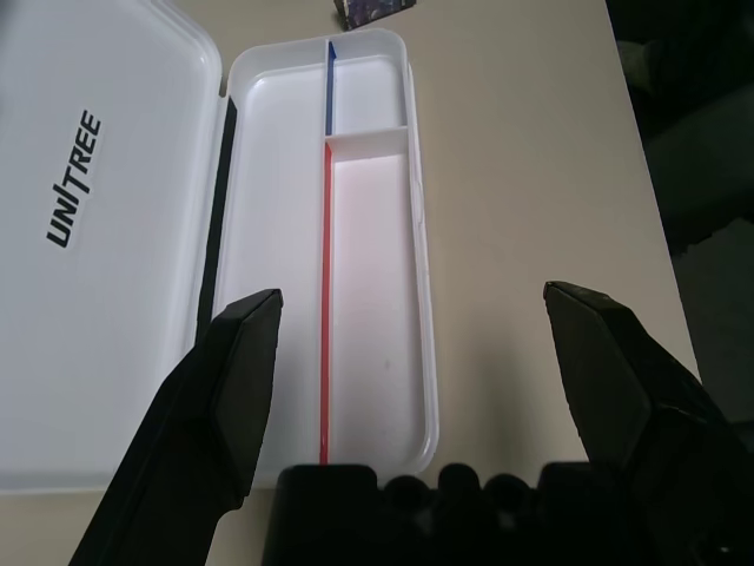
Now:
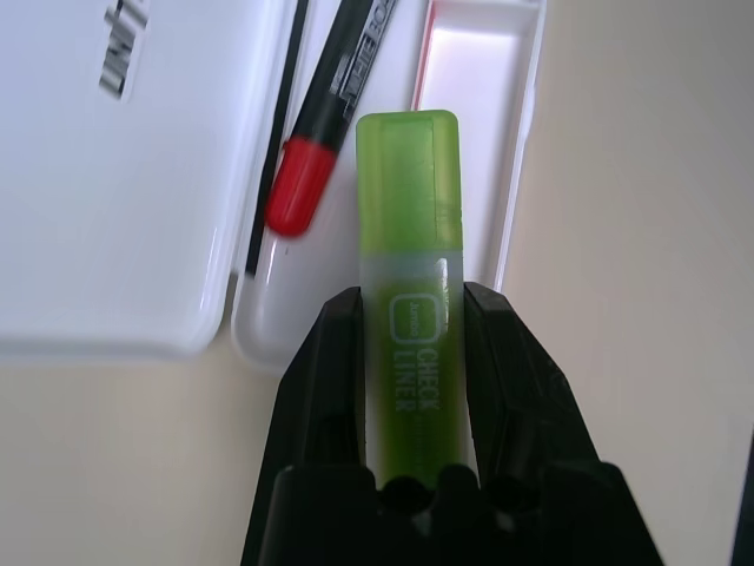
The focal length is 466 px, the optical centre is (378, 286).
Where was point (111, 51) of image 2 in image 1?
[57, 211]
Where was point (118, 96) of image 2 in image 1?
[63, 245]
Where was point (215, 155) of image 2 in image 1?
[157, 289]
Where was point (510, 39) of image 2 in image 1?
[396, 158]
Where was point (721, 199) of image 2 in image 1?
[606, 238]
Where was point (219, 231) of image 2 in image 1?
[166, 356]
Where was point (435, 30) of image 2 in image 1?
[335, 163]
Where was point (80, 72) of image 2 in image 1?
[29, 229]
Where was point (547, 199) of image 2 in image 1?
[461, 270]
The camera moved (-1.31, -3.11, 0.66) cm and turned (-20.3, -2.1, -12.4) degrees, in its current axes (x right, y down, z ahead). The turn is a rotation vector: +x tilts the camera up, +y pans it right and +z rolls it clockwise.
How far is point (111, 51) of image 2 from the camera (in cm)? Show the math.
In image 1: (57, 211)
Lens distortion: small
Corrected for the turn = (57, 211) rotated by (20.3, 2.1, 12.4) degrees = (78, -51)
Parallax in y = -51 - 51 = -102 px
Pixels from centre = -51 - 286 = -337 px
Depth = (focal length * move down - pixels from centre * move ahead) / parallax = (466 * (-3.11) - (-337) * 0.66) / (-102) = (-1449.26 - (-222.42)) / (-102) = -1226.84 / (-102) = 12.0 cm
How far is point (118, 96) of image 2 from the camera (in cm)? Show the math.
In image 1: (63, 245)
Lens distortion: small
Corrected for the turn = (63, 245) rotated by (20.3, 2.1, 12.4) degrees = (85, -6)
Parallax in y = -6 - 96 = -102 px
Pixels from centre = -6 - 286 = -292 px
Depth = (focal length * move down - pixels from centre * move ahead) / parallax = (466 * (-3.11) - (-292) * 0.66) / (-102) = (-1449.26 - (-192.72)) / (-102) = -1256.54 / (-102) = 12.3 cm
